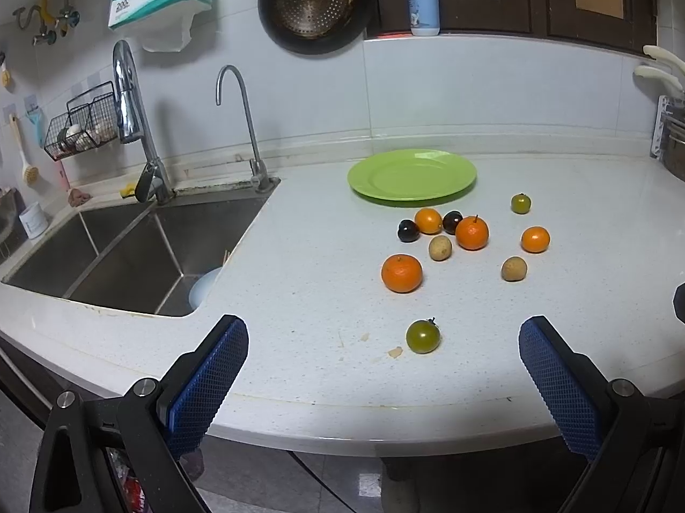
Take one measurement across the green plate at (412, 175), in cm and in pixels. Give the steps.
Real span ≈ 21.8 cm
Edge pixels: (347, 177), (477, 177)
Span in pixels = 477 - 347 = 130 px
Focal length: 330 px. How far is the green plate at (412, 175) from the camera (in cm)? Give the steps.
Depth = focal length · real span / span in pixels = 330 · 21.8 / 130 = 55.3 cm
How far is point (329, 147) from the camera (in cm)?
67.9
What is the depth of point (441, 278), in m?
0.351
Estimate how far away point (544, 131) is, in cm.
64.8
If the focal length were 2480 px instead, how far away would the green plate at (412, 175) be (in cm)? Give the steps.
Depth = focal length · real span / span in pixels = 2480 · 21.8 / 130 = 415.9 cm
